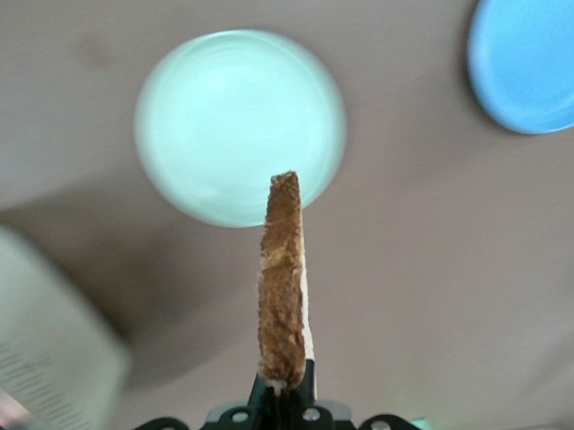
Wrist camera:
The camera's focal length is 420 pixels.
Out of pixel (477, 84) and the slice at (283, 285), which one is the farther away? pixel (477, 84)
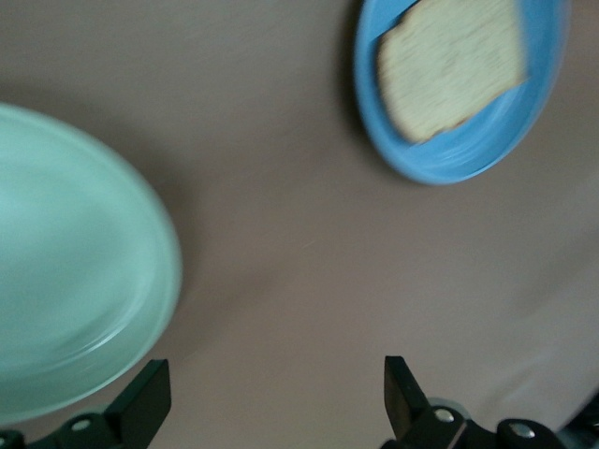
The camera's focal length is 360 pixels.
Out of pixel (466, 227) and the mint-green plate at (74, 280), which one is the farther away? pixel (466, 227)
